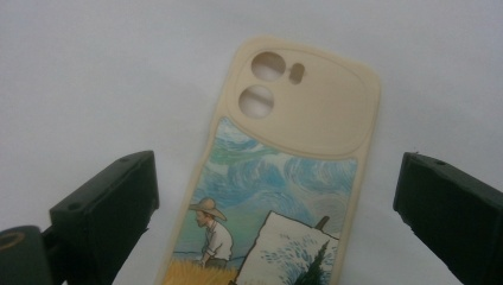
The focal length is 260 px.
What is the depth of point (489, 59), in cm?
15.3
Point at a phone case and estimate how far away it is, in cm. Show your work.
Pixel: (262, 226)
Endpoints: (204, 155), (355, 204)
Size in pixels = √((355 - 204)² + (204 - 155)²) = 159 px
Real size ≈ 7.9 cm
Distance from the camera = focal length × real size / size in pixels = 260 × 7.9 / 159 = 12.9 cm
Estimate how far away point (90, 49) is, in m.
0.15
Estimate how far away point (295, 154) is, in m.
0.13
